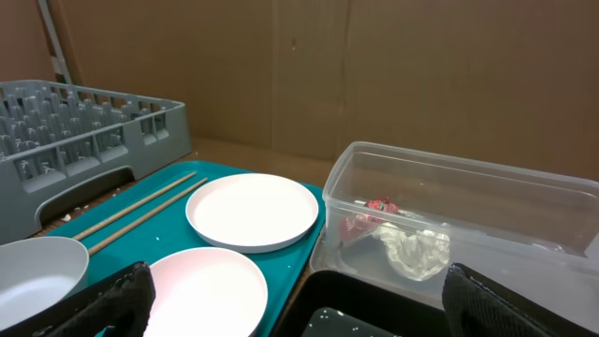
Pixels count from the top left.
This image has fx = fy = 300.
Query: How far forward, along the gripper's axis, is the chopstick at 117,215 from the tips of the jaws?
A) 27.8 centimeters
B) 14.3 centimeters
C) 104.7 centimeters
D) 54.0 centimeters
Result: A)
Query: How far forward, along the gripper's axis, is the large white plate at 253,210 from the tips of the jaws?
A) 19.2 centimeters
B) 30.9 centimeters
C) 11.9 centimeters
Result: B)
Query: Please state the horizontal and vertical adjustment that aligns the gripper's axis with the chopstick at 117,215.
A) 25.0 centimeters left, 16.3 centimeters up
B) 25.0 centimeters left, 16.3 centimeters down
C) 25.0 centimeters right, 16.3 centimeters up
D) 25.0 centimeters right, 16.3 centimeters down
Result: B)
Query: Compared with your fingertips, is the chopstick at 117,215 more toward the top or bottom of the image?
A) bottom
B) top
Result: B)
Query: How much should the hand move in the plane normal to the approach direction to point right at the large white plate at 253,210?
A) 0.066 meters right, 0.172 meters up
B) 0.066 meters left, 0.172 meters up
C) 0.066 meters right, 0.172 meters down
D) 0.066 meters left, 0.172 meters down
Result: D)
